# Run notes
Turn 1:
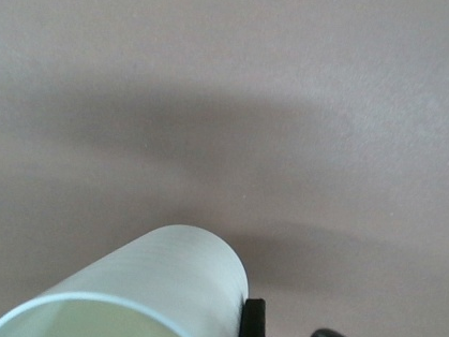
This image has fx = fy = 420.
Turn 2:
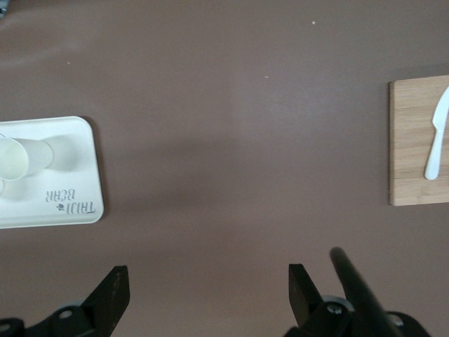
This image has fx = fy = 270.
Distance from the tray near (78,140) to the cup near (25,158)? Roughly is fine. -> Around 10 cm
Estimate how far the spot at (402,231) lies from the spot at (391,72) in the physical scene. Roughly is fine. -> Around 31 cm
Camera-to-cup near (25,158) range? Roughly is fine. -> Around 47 cm
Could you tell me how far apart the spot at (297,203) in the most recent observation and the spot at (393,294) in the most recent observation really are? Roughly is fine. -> Around 28 cm
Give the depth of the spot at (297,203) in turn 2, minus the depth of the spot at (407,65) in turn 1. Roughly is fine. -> 34 cm
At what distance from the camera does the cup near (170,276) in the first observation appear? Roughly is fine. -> Around 12 cm
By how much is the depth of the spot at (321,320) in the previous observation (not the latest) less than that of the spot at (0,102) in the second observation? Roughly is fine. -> 31 cm
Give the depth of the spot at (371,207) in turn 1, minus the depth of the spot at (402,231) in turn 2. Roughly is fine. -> -33 cm
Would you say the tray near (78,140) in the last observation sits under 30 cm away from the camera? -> No
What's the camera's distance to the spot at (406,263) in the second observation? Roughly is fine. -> Around 55 cm
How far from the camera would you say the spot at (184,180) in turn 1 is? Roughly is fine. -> Around 23 cm
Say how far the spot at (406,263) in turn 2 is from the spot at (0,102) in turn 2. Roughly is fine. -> Around 89 cm
